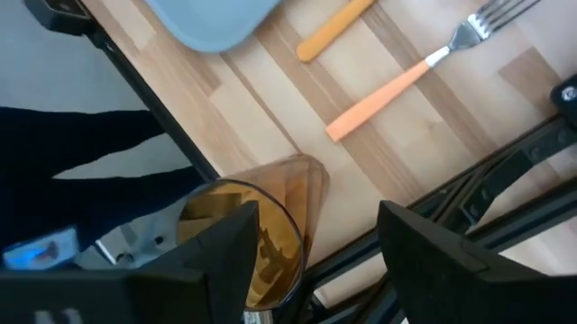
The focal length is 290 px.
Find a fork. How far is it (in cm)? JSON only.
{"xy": [483, 22], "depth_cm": 24.5}
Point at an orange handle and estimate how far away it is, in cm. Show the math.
Pixel: (361, 112)
Edges: (329, 135), (427, 65)
Apparent size = √((427 − 329)² + (135 − 65)²) = 120 px
Actual size ≈ 11.1 cm
Distance from the camera = focal length × actual size ÷ apparent size = 290 × 11.1 ÷ 120 = 26.8 cm
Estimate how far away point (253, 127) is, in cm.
33.8
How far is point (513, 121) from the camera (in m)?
0.256
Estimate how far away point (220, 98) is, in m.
0.340
